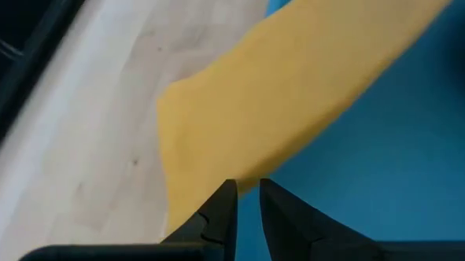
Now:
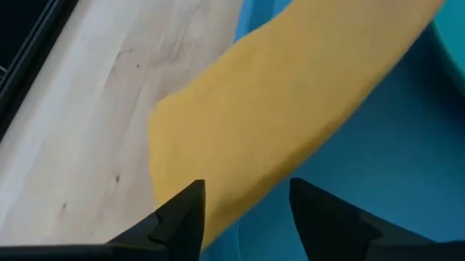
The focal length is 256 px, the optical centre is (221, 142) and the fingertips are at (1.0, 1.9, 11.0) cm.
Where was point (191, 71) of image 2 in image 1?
[213, 56]
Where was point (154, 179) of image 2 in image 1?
[164, 166]
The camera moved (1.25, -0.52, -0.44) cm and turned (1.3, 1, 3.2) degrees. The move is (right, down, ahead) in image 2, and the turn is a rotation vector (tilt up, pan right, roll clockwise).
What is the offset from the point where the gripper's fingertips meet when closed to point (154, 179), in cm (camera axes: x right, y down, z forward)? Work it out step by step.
Same point in image 1: (164, 166)
Lens distortion: small
With the camera's turn undone = (164, 166) rotated by (-1.3, -1, -3.2) degrees = (161, 175)
Parallax in x = 161 - 154 = 7 px, too small to triangulate
Depth ~ 16.4 cm
Right of the camera = (x - centre x) * depth / focal length = (154 - 221) * 16.4 / 256 = -4.3 cm
Down from the camera = (y - centre y) * depth / focal length = (179 - 142) * 16.4 / 256 = 2.4 cm
From the fingertips = (right, down, depth) - fingertips = (-4.3, 2.4, 16.4) - (1.0, 1.9, 11.0) = (-5.3, 0.5, 5.4) cm
Would the fingertips close on that exact spot? no
